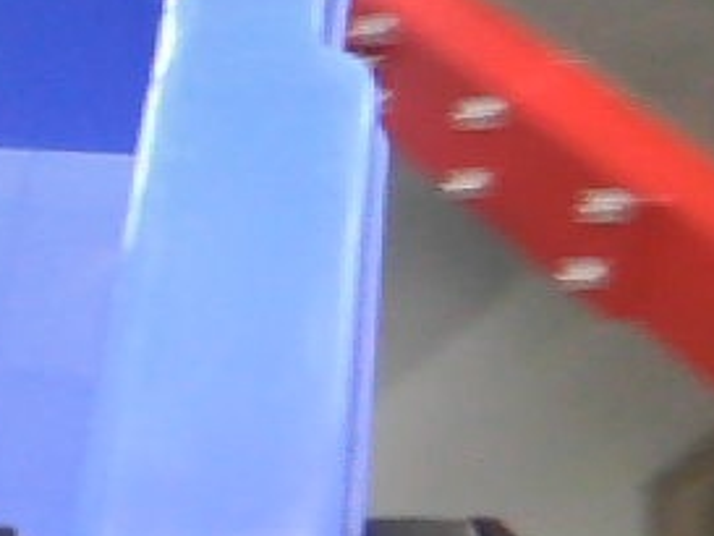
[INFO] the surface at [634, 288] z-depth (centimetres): 64.9
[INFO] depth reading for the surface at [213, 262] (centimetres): 11.2
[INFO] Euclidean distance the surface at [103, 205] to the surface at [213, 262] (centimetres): 21.1
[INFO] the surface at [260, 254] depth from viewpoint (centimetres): 11.2
